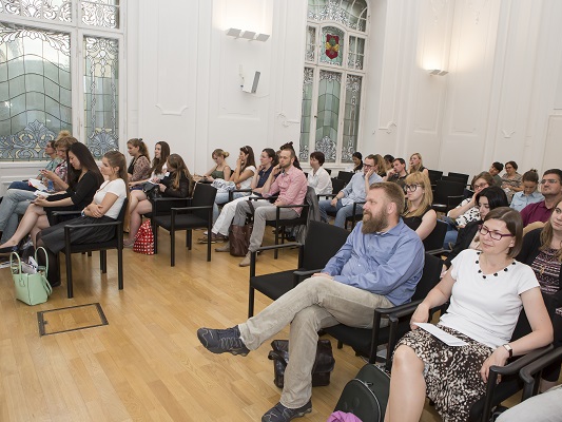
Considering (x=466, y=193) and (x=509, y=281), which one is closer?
(x=509, y=281)

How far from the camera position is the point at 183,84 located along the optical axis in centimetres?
722

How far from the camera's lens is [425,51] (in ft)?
30.8

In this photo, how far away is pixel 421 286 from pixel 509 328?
1.93 feet

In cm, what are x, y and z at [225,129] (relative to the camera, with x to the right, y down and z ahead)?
(-95, -139, 770)

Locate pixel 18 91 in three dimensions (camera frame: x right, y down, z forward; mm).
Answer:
(-3704, -1689, 6452)

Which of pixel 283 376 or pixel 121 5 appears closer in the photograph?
pixel 283 376

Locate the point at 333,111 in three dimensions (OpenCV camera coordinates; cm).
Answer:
(111, -209, 945)

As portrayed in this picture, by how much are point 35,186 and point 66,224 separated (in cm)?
170

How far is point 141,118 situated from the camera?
7.01 m

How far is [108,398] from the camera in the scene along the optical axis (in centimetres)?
255

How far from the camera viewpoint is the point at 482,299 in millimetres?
2178

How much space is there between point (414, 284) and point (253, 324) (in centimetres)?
96

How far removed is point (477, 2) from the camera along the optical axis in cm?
917

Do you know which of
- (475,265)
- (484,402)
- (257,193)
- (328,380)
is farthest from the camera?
(257,193)

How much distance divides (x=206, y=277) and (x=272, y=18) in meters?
5.17

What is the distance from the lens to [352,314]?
246cm

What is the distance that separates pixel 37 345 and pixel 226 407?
148cm

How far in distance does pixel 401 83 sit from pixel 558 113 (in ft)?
9.77

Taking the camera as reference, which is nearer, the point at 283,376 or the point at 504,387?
the point at 504,387

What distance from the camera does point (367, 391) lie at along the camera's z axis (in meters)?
2.10

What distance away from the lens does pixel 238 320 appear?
3637 millimetres

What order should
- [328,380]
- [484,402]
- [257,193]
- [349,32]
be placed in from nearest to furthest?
[484,402] → [328,380] → [257,193] → [349,32]
